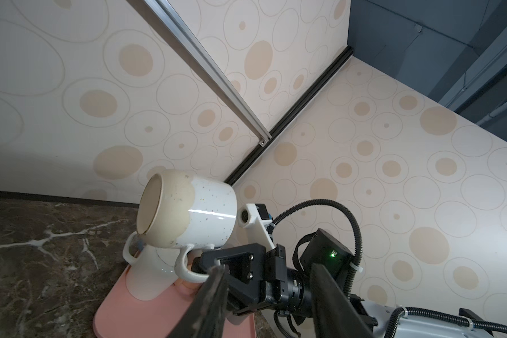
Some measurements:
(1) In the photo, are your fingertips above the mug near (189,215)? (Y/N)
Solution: N
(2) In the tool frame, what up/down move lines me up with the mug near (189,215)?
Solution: down: 2.0 inches
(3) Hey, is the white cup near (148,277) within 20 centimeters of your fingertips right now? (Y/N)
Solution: N
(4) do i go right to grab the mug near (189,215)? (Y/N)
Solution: N
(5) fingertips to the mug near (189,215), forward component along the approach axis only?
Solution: approx. 4.2 inches
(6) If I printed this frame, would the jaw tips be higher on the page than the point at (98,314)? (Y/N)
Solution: Y
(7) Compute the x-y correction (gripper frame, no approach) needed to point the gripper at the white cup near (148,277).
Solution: left: 8.9 inches and down: 10.0 inches
